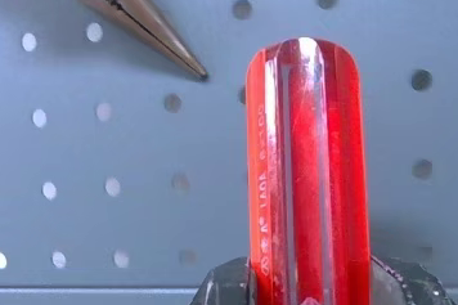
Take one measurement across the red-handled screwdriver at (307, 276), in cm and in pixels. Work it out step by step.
Actual size ≈ 2.1 cm
Edge pixels: (255, 279), (370, 273)
Size in pixels = √((370 - 255)² + (279 - 273)²) = 115 px
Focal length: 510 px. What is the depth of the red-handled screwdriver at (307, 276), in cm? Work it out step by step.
Distance = focal length × actual size / size in pixels = 510 × 2.1 / 115 = 9.3 cm
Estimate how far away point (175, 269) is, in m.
0.16
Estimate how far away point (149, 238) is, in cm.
16.0
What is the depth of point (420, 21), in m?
0.13
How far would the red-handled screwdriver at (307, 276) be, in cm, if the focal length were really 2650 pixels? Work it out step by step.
Distance = focal length × actual size / size in pixels = 2650 × 2.1 / 115 = 48.4 cm
